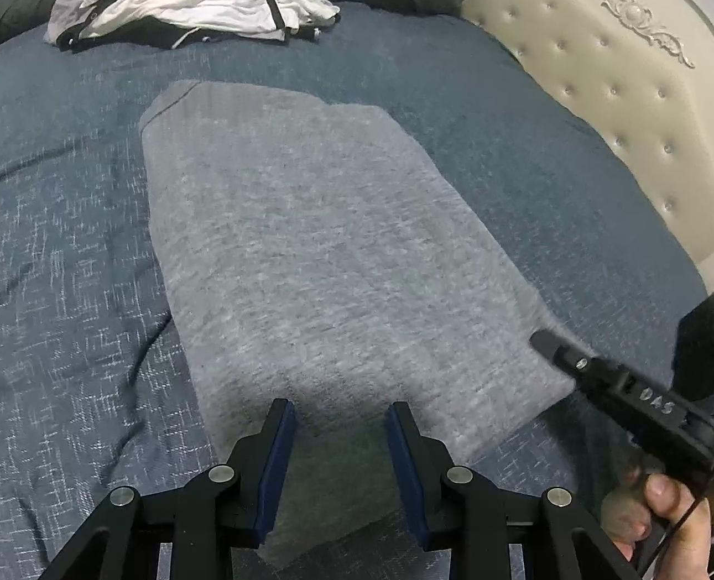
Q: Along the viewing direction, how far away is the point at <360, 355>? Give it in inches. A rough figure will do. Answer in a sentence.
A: That's 6 inches.
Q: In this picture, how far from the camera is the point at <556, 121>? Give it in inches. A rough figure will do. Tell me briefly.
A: Close to 24 inches.
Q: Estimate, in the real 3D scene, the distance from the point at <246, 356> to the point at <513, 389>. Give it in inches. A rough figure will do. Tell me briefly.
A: 6 inches
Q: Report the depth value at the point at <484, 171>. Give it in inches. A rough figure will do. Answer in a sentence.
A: The point at <484, 171> sits about 15 inches away.
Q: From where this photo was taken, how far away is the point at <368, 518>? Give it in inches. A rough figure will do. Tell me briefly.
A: Somewhere near 5 inches.
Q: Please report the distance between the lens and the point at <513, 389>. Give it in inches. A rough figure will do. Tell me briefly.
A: Somewhere near 7 inches.
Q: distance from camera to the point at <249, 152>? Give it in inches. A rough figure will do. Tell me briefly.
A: Maybe 8 inches.
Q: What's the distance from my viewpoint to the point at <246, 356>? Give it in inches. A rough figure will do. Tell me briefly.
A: Roughly 6 inches.
